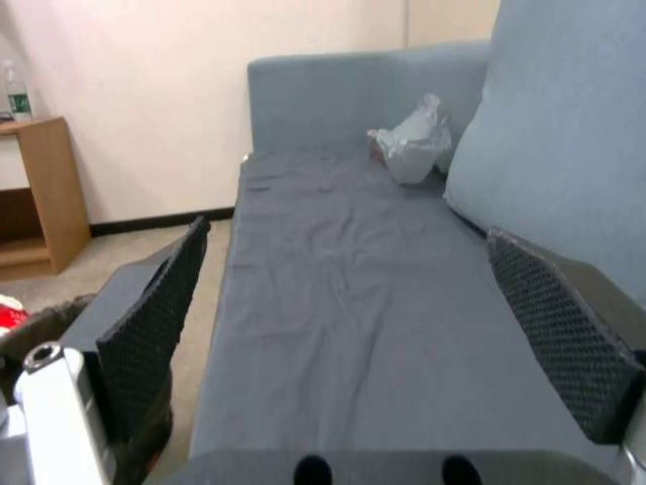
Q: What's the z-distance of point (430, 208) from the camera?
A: 0.78m
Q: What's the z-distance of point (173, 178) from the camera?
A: 1.57m
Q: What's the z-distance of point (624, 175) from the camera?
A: 0.42m
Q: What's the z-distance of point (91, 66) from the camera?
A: 1.37m
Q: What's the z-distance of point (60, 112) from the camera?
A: 1.40m
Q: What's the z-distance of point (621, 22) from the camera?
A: 0.47m
